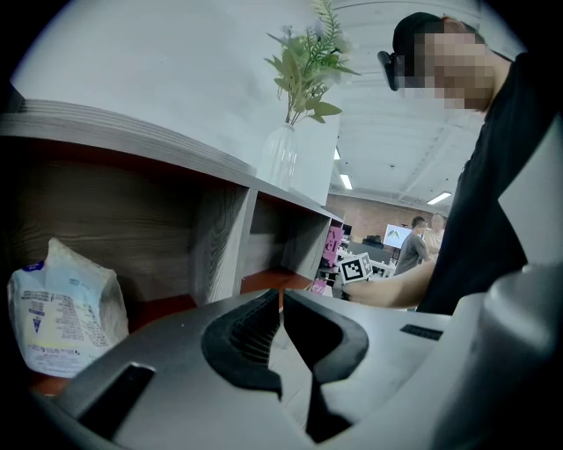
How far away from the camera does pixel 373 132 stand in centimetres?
163.6

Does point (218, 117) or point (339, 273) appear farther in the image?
point (339, 273)

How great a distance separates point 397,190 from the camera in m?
3.198

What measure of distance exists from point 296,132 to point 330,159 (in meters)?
0.366

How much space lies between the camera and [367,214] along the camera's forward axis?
3809 millimetres

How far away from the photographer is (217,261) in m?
0.142

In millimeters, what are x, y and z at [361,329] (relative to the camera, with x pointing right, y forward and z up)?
(40, 51, -53)

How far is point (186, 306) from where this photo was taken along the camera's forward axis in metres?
0.174

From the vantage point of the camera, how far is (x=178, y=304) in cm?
16.9

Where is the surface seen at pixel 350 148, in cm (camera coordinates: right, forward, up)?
(139.7, 229.4, 156.3)

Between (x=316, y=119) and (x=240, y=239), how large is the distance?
0.240 metres

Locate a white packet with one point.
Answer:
[62, 308]

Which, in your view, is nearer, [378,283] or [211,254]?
[211,254]

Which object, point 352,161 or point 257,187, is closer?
point 257,187

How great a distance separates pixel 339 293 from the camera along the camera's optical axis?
368 millimetres

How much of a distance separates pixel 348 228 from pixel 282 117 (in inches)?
166.90

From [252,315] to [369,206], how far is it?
4.718 meters

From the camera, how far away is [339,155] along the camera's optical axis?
2041 millimetres
